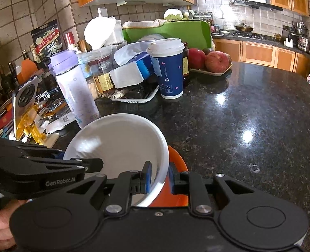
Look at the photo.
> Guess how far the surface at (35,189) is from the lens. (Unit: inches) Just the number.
3.2
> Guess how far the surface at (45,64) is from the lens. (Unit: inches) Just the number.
29.5
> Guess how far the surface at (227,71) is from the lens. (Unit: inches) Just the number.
20.7
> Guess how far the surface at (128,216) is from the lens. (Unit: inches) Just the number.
2.0
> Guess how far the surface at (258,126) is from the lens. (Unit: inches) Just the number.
11.3
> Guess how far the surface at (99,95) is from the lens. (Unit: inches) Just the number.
19.4
